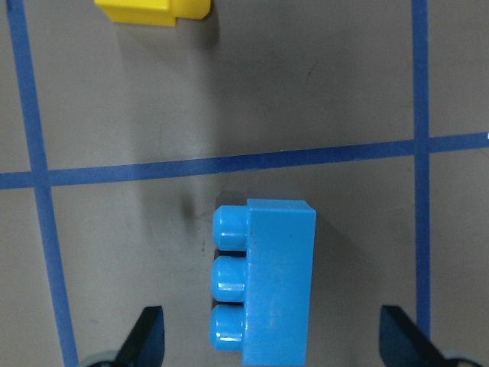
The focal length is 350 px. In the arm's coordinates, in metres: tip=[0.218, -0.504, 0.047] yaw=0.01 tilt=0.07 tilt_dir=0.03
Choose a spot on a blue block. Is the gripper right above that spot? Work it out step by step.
Blue block: at (263, 284)
Going straight down, the gripper lands at: (264, 281)
Offset right in the image ≈ -0.001 m
Offset up in the image ≈ -0.001 m
Image right, in the arm's axes = (cos(yaw), sin(yaw)) = (cos(0.01), sin(0.01)) = (1.000, 0.010)
Image up, in the arm's axes = (-sin(yaw), cos(yaw)) = (-0.010, 1.000)
Move = offset right × image right + offset up × image up = -0.001 × (1.000, 0.010) + (-0.001) × (-0.010, 1.000) = (-0.001, -0.001) m
Goal = tip + move = (0.218, -0.504) + (-0.001, -0.001) = (0.217, -0.505) m
Length of the move = √((-0.001)² + (-0.001)²) = 0.001 m
Lined up (within 0.02 m)? 0.001 < 0.02, so yes
